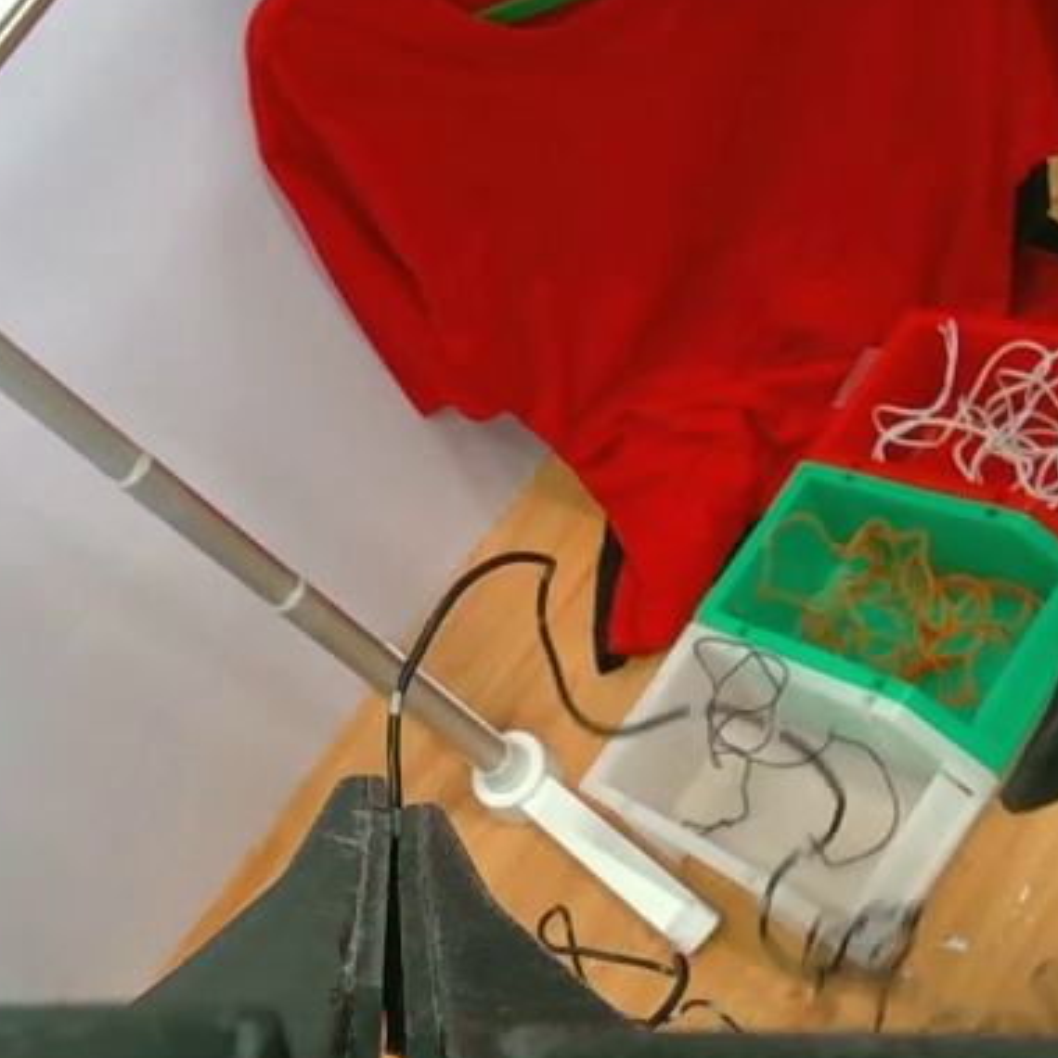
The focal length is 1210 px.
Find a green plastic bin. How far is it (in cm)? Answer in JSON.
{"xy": [989, 544], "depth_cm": 64.6}
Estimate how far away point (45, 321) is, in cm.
71.4
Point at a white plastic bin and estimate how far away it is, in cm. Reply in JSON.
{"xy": [744, 814], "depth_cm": 71.1}
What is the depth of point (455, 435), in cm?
92.0
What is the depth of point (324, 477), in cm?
86.5
